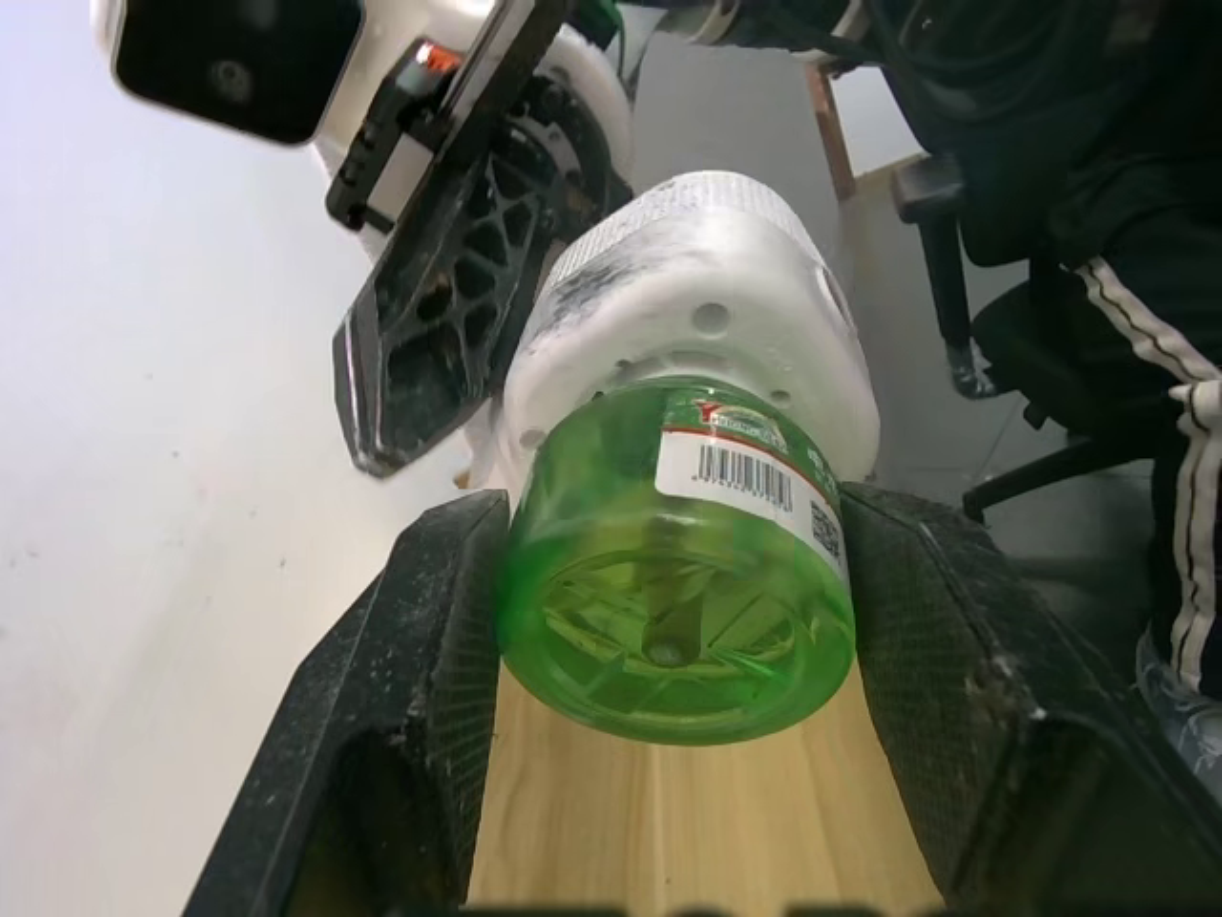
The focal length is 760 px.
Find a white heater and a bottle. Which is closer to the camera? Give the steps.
White heater: pixel (709, 318), depth ≈ 10.2 cm
Bottle: pixel (673, 575), depth ≈ 8.1 cm
Compare the depths: 8.1 < 10.2
Closer to the camera: bottle
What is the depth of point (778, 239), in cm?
10.9
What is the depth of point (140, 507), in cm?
41.9
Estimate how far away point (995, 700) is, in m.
0.06
